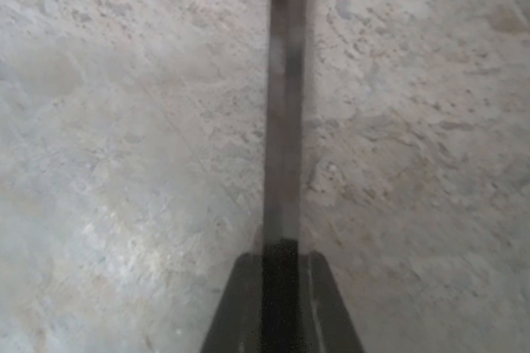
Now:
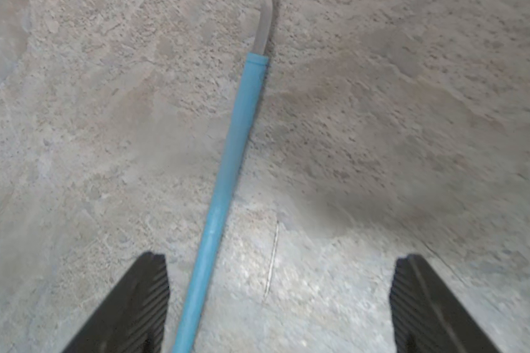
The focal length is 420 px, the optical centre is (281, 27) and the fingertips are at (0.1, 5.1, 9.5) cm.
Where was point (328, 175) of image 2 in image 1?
[65, 15]
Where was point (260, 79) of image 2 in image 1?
out of view
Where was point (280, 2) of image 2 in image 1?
out of view
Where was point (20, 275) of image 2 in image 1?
out of view
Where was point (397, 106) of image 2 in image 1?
out of view
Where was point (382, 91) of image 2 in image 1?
out of view
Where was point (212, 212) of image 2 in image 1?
out of view
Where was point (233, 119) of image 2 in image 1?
out of view
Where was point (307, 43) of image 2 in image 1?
out of view
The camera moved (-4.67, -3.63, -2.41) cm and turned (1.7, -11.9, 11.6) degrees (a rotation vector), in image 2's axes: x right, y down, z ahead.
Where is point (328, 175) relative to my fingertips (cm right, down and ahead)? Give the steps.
In image 1: (65, 15)
Lens distortion: small
With the camera's turn undone = (65, 15) rotated by (-1.7, 11.9, -11.6) degrees = (168, 60)
Disparity in x = 168 - 328 = -160 px
Pixels from centre = 168 - 281 = -113 px
Depth = (focal length × move right - pixels from centre × move ahead) / disparity = (420 × (-4.67) - (-113) × (-2.41)) / (-160) = (-1961.4 - 272.33) / (-160) = -2233.73 / (-160) = 14.0 cm
Right of the camera ≈ 1.6 cm
Down from the camera ≈ 4.6 cm
Offset = (right, down, depth) - fingertips = (1.6, 4.6, 14.0) - (0.1, 5.1, 9.5) = (1.5, -0.5, 4.5) cm
Would closing now pinch that exact spot? no
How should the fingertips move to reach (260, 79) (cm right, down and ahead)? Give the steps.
In image 1: out of view, so can't triangulate
Estimated depth ≈ 14.1 cm
Right of the camera = (x - centre x) × depth / focal length = (260 - 281) × 14.1 / 420 = -0.7 cm
Down from the camera = (y - centre y) × depth / focal length = (79 - 27) × 14.1 / 420 = 1.7 cm
Offset = (right, down, depth) - fingertips = (-0.7, 1.7, 14.1) - (0.1, 5.1, 9.5) = (-0.8, -3.4, 4.6) cm
Would closing now pinch that exact spot? no
